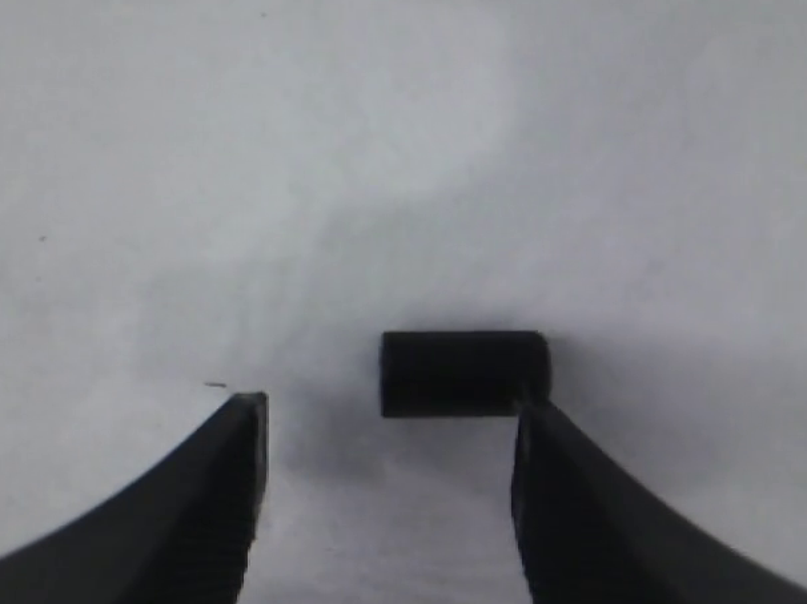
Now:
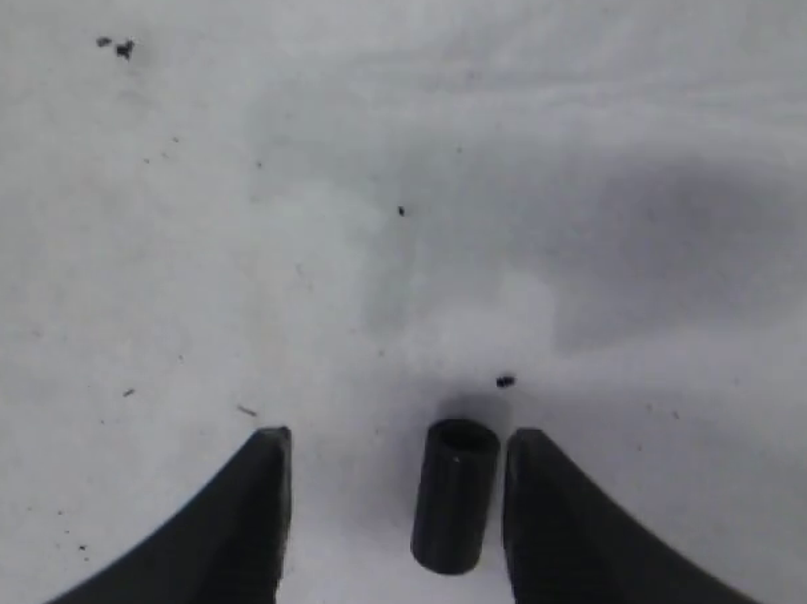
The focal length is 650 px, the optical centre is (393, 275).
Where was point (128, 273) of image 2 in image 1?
out of view
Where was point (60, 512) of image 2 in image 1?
out of view
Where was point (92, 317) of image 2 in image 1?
out of view
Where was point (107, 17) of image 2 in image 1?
out of view
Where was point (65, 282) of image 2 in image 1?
out of view
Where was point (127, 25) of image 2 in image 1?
out of view
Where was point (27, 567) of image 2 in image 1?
out of view
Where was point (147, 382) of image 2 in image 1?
out of view
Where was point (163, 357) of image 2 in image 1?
out of view
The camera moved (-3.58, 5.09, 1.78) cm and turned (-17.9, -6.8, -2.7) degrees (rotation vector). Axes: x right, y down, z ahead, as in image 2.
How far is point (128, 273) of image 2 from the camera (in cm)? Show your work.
Same point in image 1: out of view, so can't triangulate
Depth ≈ 16.0 cm
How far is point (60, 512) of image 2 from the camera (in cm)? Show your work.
Same point in image 1: out of view, so can't triangulate
Depth ≈ 18.6 cm
